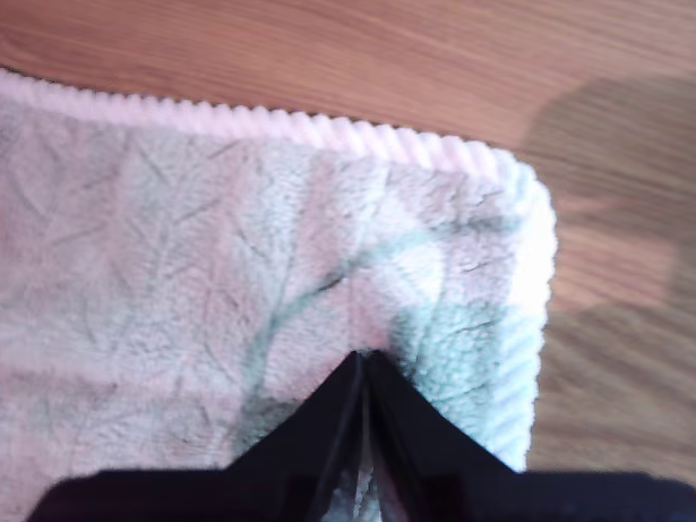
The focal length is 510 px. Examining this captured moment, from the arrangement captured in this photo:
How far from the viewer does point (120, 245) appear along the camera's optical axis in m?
0.15

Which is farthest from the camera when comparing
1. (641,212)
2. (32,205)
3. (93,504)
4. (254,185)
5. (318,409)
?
(32,205)

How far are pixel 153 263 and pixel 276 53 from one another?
0.233ft

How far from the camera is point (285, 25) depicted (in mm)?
151

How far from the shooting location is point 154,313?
14.9 centimetres

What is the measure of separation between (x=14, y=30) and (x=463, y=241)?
170 mm

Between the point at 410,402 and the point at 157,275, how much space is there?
0.09m

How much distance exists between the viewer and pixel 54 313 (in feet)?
0.52

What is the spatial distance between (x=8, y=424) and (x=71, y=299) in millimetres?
43

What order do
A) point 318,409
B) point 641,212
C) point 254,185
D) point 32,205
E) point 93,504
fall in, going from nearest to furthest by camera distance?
1. point 93,504
2. point 318,409
3. point 641,212
4. point 254,185
5. point 32,205

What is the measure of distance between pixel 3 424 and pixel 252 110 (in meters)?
0.12

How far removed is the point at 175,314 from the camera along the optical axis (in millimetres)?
147

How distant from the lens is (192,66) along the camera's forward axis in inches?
6.23

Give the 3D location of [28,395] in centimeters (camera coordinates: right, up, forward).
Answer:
(-9.6, -4.1, 15.7)

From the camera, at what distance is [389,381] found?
0.11m

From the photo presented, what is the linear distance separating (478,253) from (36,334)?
0.436 ft

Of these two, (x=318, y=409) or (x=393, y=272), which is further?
(x=393, y=272)

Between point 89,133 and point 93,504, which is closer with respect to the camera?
point 93,504

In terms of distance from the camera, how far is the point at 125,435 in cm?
14.7

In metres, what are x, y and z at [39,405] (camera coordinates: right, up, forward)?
(-0.092, -0.043, 0.155)

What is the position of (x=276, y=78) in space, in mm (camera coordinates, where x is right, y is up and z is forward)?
(-21, 53, 151)

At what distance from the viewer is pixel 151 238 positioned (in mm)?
151

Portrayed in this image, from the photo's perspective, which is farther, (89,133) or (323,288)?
(89,133)
